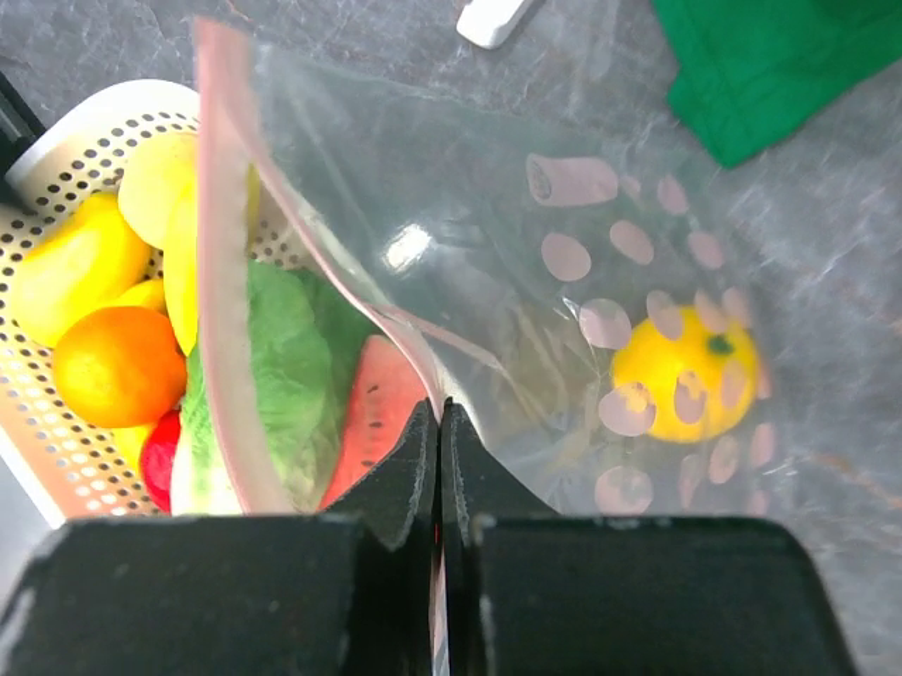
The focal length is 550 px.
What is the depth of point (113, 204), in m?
0.37
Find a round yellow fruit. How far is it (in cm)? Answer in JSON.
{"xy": [696, 379], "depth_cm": 30.8}
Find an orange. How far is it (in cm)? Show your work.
Pixel: (120, 373)
Edges: (106, 307), (130, 426)
Apparent size = √((130 − 106)² + (426 − 307)²) = 121 px
Real size ≈ 7.4 cm
Depth = focal length × real size ÷ apparent size = 550 × 7.4 ÷ 121 = 33.6 cm
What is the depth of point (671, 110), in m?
0.37
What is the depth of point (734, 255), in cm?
36.2
